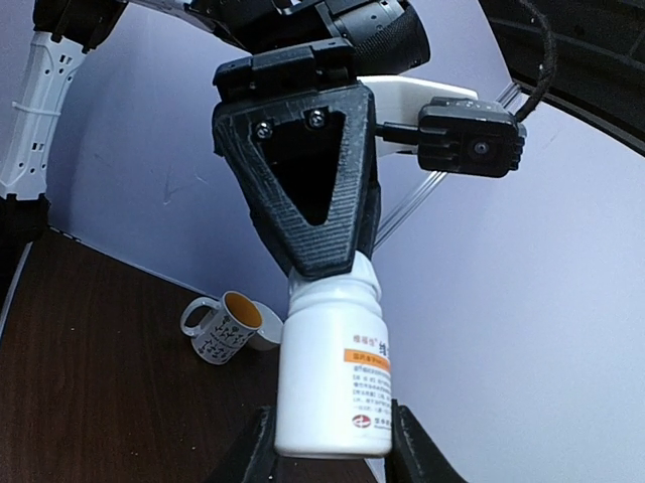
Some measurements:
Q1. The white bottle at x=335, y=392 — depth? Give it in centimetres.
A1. around 7.7 centimeters

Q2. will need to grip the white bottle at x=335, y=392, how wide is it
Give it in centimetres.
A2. around 3.0 centimeters

